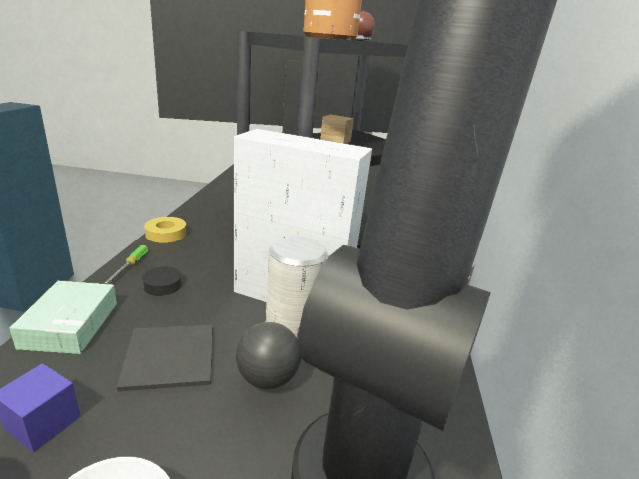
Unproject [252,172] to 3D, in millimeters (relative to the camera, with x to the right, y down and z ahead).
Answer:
(-81, -80, 487)

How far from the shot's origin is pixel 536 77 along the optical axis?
0.96 metres

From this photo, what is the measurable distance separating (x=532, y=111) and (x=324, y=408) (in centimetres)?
85.7

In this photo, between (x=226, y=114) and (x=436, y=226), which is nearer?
(x=436, y=226)

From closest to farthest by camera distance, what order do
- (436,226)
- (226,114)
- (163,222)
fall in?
(436,226)
(163,222)
(226,114)

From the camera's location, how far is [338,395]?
0.903 feet

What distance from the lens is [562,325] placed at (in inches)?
26.82

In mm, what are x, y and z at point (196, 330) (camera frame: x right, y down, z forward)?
(-148, 109, 485)

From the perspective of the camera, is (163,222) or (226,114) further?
(226,114)

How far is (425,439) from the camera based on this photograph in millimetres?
392

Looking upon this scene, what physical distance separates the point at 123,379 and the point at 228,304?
167 millimetres

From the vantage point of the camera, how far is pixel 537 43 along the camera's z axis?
0.20m

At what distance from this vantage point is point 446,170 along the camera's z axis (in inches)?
8.11

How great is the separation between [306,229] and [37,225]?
1839 millimetres

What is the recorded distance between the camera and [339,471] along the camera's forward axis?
0.29m

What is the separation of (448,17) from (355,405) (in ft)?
0.73

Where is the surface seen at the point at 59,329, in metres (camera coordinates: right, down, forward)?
(-0.278, 0.097, 0.427)

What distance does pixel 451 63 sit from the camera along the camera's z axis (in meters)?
0.20

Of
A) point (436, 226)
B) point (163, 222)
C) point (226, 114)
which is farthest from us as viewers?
point (226, 114)

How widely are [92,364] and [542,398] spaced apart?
0.69 meters

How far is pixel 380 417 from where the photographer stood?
0.26 meters

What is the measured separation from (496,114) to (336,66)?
2.489ft
